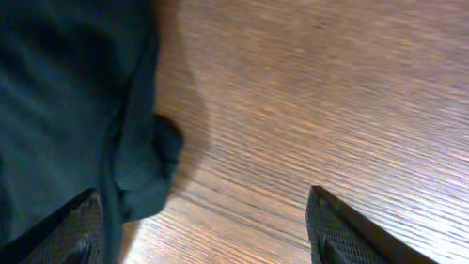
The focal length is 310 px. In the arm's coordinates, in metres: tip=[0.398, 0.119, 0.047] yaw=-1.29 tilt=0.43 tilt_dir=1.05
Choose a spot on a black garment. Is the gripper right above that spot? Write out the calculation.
Black garment: at (33, 127)
Going straight down, the gripper lands at: (238, 150)
Error right in the image ≈ -0.108 m
Error up in the image ≈ 0.005 m
Image right, in the arm's axes = (cos(yaw), sin(yaw)) = (cos(-1.29), sin(-1.29)) = (0.277, -0.961)
Image up, in the arm's axes = (-sin(yaw), cos(yaw)) = (0.961, 0.277)
Move = error right × image right + error up × image up = -0.108 × (0.277, -0.961) + 0.005 × (0.961, 0.277) = (-0.025, 0.105) m
Target = tip + move = (0.398, 0.119) + (-0.025, 0.105) = (0.373, 0.224) m
Length of the move = √((-0.025)² + 0.105²) = 0.108 m
Lined up (within 0.02 m)? 0.108 ≥ 0.02, so no
